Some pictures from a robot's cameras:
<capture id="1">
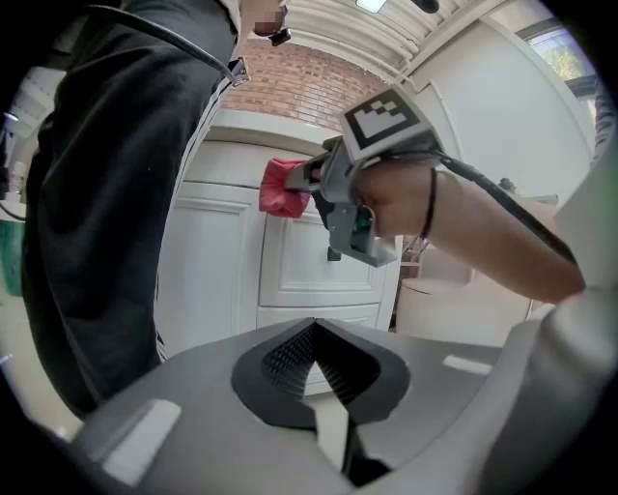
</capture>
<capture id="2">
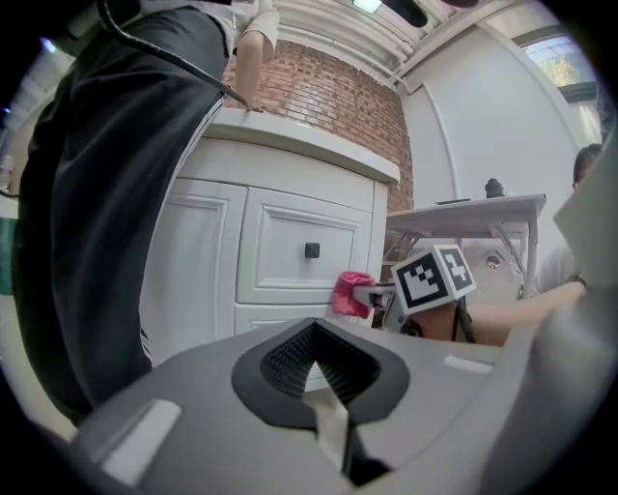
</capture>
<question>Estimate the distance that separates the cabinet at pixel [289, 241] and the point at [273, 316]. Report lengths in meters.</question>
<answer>They're about 0.161 m apart.</answer>
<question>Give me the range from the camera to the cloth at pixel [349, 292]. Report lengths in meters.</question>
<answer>0.289 m, roughly.</answer>
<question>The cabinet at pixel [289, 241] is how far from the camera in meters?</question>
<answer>About 0.289 m.</answer>
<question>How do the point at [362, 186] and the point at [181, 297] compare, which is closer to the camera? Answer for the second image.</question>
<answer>The point at [181, 297] is the nearer one.</answer>
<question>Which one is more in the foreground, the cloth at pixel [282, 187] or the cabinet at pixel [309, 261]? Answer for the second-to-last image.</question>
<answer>The cloth is the nearer one.</answer>
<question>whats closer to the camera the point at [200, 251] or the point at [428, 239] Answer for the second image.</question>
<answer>The point at [200, 251] is nearer.</answer>
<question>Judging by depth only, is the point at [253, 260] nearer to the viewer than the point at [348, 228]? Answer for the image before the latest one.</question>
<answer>No</answer>
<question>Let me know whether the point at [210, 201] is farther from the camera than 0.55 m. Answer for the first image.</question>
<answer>No</answer>
